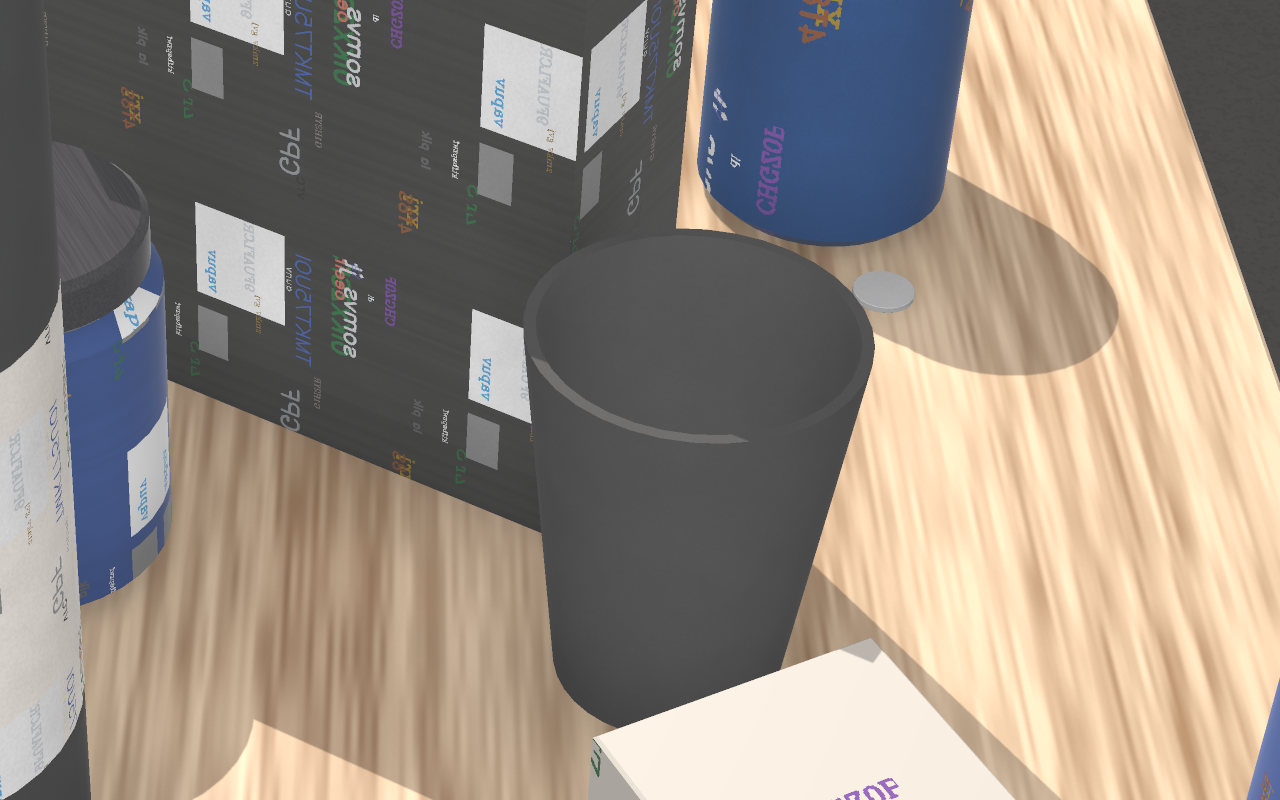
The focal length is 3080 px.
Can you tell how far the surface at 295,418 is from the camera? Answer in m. Roughly 0.843 m from the viewpoint.
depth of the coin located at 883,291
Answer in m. Approximately 0.914 m.
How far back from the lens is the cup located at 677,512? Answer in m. It's 0.706 m away.
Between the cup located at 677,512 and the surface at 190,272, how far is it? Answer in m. Approximately 0.191 m.
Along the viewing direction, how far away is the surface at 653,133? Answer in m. About 0.784 m from the camera.
